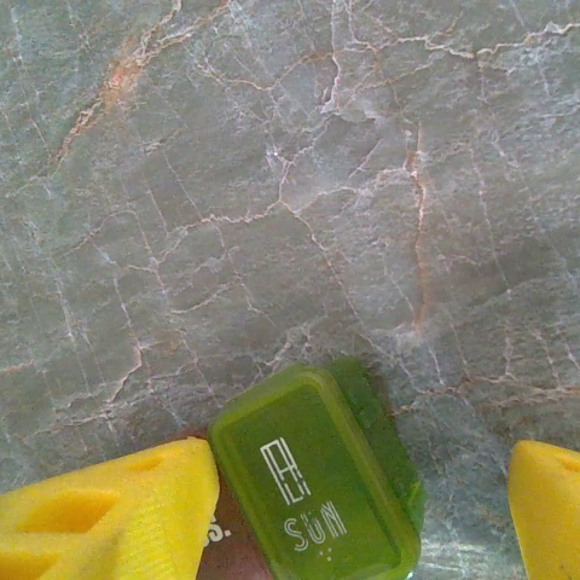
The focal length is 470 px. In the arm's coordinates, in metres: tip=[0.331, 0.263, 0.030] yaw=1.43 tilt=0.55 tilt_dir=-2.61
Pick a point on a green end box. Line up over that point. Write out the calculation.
Green end box: at (313, 459)
Going straight down, the gripper lands at: (362, 463)
Offset right in the picture ≈ -0.009 m
Offset up in the picture ≈ 0.001 m
Picture right, in the arm's axes = (cos(yaw), sin(yaw)) = (cos(1.43), sin(1.43)) = (0.140, 0.990)
Picture up, in the arm's axes = (-sin(yaw), cos(yaw)) = (-0.990, 0.140)
Move = offset right × picture right + offset up × picture up = -0.009 × (0.140, 0.990) + 0.001 × (-0.990, 0.140) = (-0.002, -0.009) m
Goal = tip + move = (0.331, 0.263) + (-0.002, -0.009) = (0.329, 0.254) m
Length of the move = √((-0.002)² + (-0.009)²) = 0.009 m
Lined up before the move (within 0.02 m)? 0.009 < 0.02, so yes
